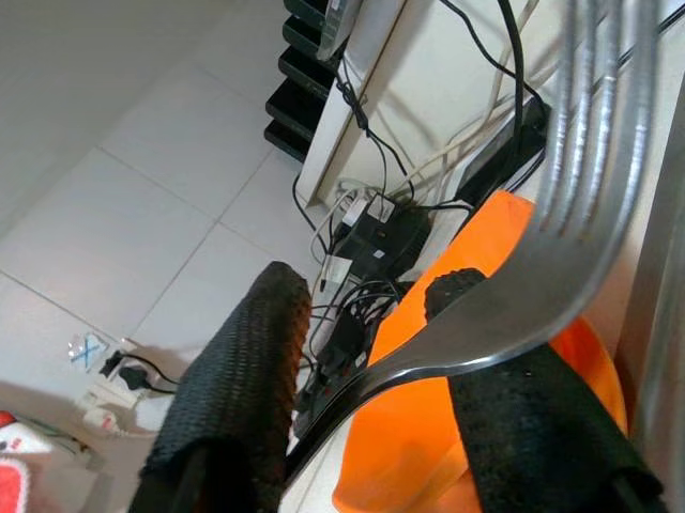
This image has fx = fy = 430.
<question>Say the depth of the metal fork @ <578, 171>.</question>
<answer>11.1 cm</answer>
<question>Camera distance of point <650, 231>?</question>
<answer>22.6 cm</answer>
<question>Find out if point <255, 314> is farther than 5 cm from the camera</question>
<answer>yes</answer>
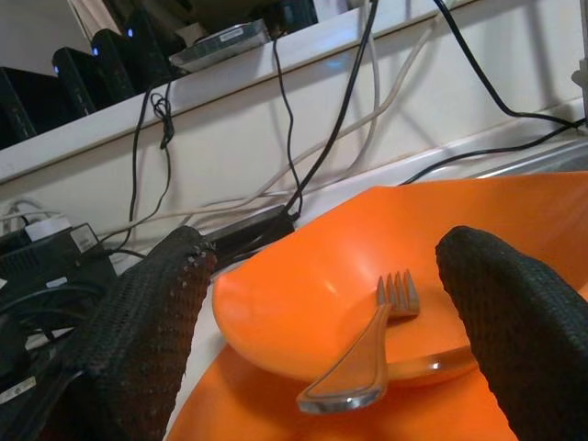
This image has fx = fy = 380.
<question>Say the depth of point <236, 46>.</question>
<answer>43.5 cm</answer>
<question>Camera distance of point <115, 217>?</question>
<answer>56.1 cm</answer>
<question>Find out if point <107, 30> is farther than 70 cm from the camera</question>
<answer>no</answer>
